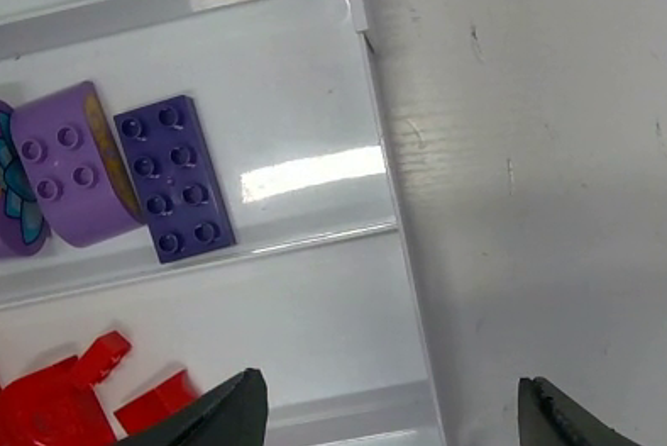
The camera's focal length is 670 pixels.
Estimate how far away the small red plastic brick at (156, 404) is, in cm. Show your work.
True size: about 3.3 cm
Opposite edges: (122, 425), (190, 385)
Size in the image = sqrt((190 - 122)^2 + (425 - 385)^2) = 79 px
Depth = focal length * true size / size in the image = 670 * 3.3 / 79 = 28.0 cm
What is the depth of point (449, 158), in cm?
28.0
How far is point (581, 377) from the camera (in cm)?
29.4
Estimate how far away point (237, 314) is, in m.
0.29
